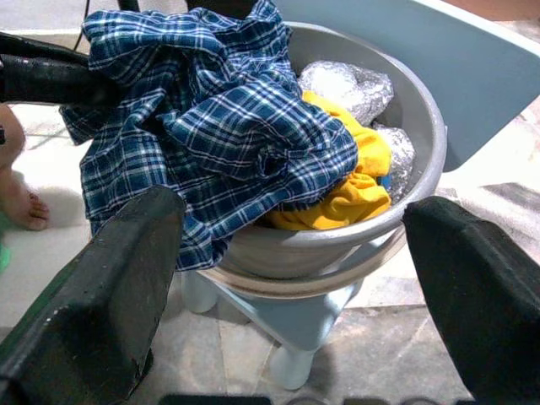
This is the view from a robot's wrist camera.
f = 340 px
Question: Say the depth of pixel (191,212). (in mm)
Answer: 244 millimetres

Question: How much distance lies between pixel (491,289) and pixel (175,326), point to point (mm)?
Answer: 809 millimetres

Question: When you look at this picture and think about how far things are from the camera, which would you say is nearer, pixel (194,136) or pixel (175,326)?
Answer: pixel (194,136)

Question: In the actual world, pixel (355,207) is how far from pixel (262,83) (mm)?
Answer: 135 millimetres

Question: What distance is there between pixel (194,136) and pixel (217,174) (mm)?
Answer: 35 millimetres

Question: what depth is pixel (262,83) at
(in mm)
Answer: 236 millimetres

